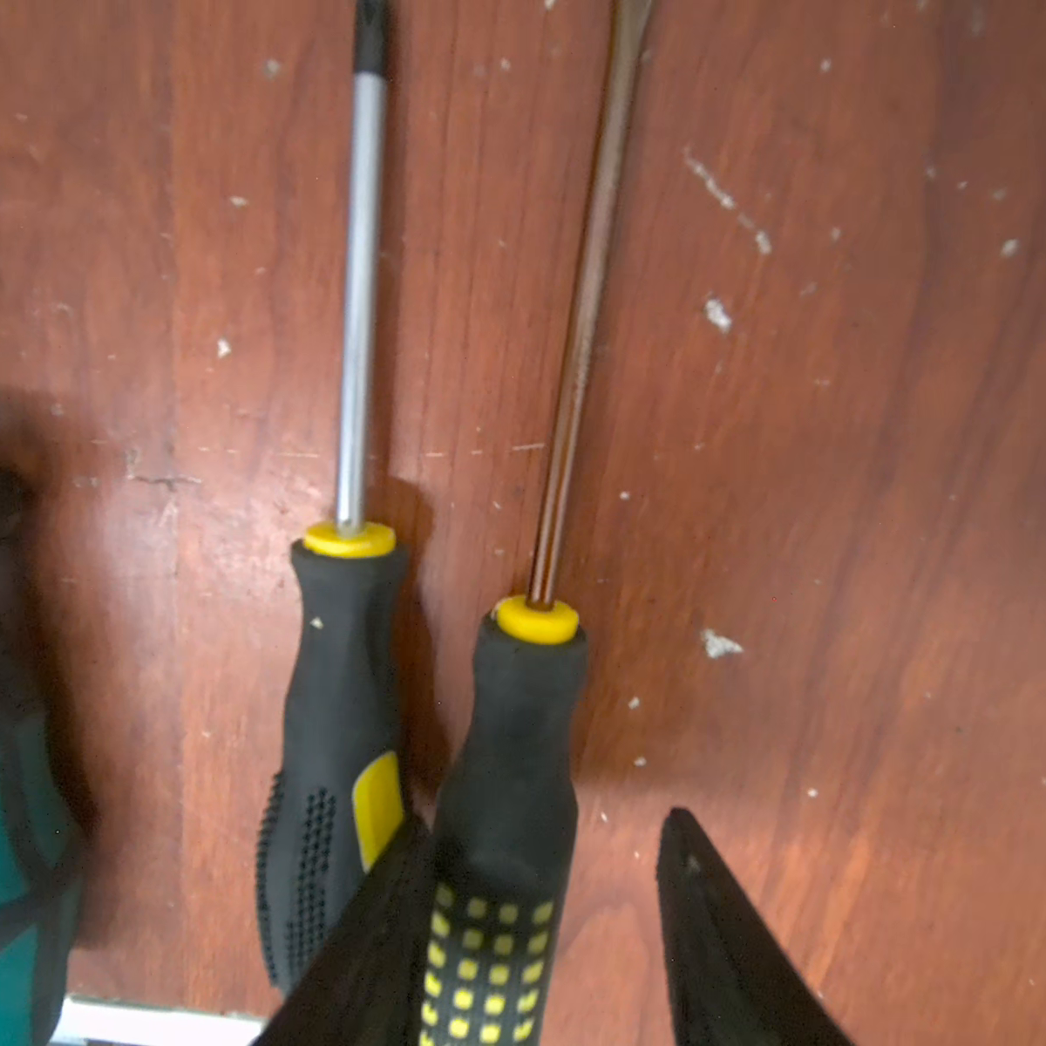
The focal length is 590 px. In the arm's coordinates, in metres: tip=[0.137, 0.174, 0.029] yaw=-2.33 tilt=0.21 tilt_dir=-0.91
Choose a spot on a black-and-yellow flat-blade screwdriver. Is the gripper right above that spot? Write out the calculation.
Black-and-yellow flat-blade screwdriver: pixel (508, 793)
Going straight down, the gripper lands at: (562, 842)
Gap right in the image ~ -0.009 m
Gap up in the image ~ 0.008 m
Image right, in the arm's axes = (cos(yaw), sin(yaw)) = (cos(-2.33), sin(-2.33)) = (-0.688, -0.725)
Image up, in the arm's axes = (-sin(yaw), cos(yaw)) = (0.725, -0.688)
Move = gap right * image right + gap up * image up = -0.009 * (-0.688, -0.725) + 0.008 * (0.725, -0.688) = (0.012, 0.001) m
Goal = tip + move = (0.137, 0.174) + (0.012, 0.001) = (0.149, 0.175) m
Length of the move = sqrt(0.012**2 + 0.001**2) = 0.012 m
Lined up (within 0.02 m)? 0.012 < 0.02, so yes
